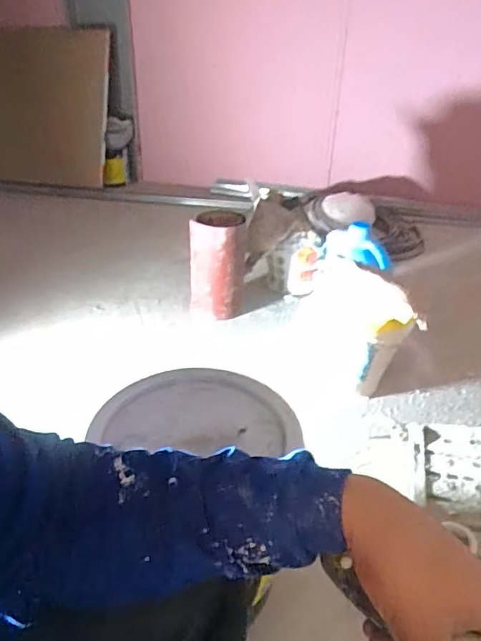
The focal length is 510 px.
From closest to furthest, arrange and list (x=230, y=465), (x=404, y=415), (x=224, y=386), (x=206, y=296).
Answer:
(x=230, y=465) → (x=224, y=386) → (x=404, y=415) → (x=206, y=296)

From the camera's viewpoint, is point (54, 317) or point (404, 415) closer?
point (404, 415)

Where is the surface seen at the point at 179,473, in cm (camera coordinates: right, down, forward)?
(-4.1, 10.2, 34.2)

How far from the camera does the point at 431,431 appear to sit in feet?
3.605

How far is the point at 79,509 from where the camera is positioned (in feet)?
1.080

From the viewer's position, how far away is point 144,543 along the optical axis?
1.080 ft

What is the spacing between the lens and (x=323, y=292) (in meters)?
1.607

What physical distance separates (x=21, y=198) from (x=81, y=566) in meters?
2.144

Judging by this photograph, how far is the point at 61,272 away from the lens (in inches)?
80.58

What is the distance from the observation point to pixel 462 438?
3.491 ft

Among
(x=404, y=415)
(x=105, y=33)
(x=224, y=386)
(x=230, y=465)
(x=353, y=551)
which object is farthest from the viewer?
(x=105, y=33)

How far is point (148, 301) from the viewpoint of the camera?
165.3 cm

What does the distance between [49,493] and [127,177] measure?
2426mm

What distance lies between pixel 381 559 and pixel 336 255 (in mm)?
1364

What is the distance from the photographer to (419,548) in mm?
292

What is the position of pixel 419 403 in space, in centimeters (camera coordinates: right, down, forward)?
(44.9, 21.0, 128.8)

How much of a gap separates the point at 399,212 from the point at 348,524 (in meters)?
2.272

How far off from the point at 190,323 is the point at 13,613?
1.272 meters

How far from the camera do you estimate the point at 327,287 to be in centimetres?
160.5

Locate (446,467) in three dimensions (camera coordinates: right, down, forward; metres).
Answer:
(0.411, 0.294, 1.023)

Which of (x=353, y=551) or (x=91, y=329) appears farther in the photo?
(x=91, y=329)

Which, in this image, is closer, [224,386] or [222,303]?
[224,386]

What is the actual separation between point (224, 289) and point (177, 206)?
1.034 m
